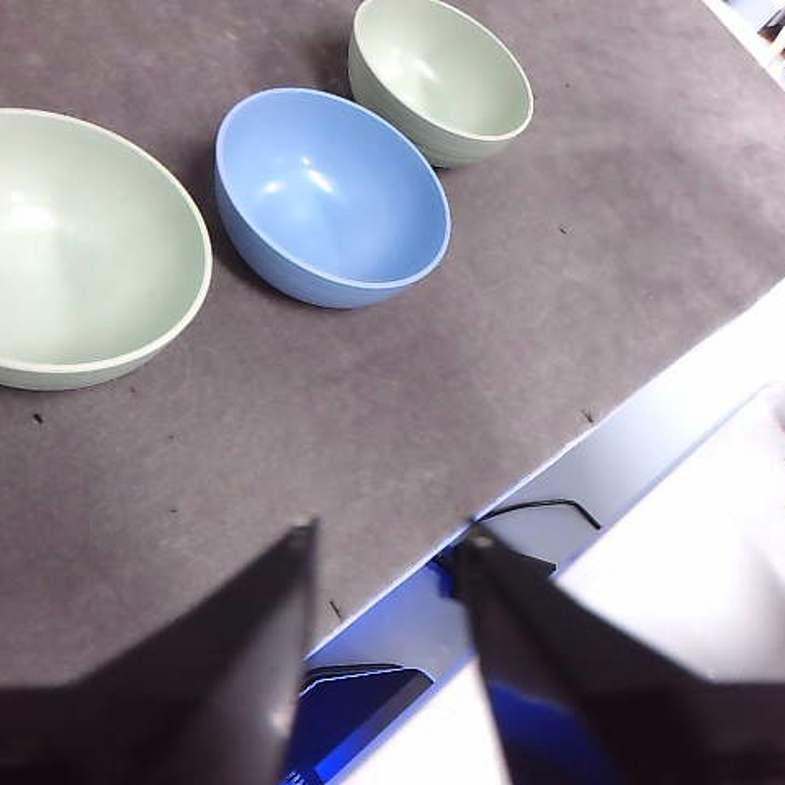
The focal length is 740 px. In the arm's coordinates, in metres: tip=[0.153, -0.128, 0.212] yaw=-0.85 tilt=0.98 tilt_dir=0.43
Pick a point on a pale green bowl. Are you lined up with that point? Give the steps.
Pale green bowl: pixel (26, 241)
Where the gripper would land if lowered vertically: (185, 721)
Error right in the image ≈ -0.106 m
Error up in the image ≈ 0.208 m
Image right, in the arm's axes = (cos(yaw), sin(yaw)) = (cos(-0.85), sin(-0.85)) = (0.660, -0.751)
Image up, in the arm's axes = (-sin(yaw), cos(yaw)) = (0.751, 0.660)
Move = error right * image right + error up * image up = -0.106 * (0.660, -0.751) + 0.208 * (0.751, 0.660) = (0.086, 0.217) m
Goal = tip + move = (0.153, -0.128) + (0.086, 0.217) = (0.239, 0.089) m
Length of the move = sqrt(0.086^2 + 0.217^2) = 0.233 m
Lined up (within 0.02 m)? 0.233 >= 0.02, so no
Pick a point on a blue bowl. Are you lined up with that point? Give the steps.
Blue bowl: pixel (332, 205)
Where the gripper would land if lowered vertically: (185, 721)
Error right in the image ≈ 0.049 m
Error up in the image ≈ 0.301 m
Image right, in the arm's axes = (cos(yaw), sin(yaw)) = (cos(-0.85), sin(-0.85)) = (0.660, -0.751)
Image up, in the arm's axes = (-sin(yaw), cos(yaw)) = (0.751, 0.660)
Move = error right * image right + error up * image up = 0.049 * (0.660, -0.751) + 0.301 * (0.751, 0.660) = (0.258, 0.162) m
Goal = tip + move = (0.153, -0.128) + (0.258, 0.162) = (0.411, 0.034) m
Length of the move = sqrt(0.258^2 + 0.162^2) = 0.305 m
Lined up (within 0.02 m)? 0.305 >= 0.02, so no
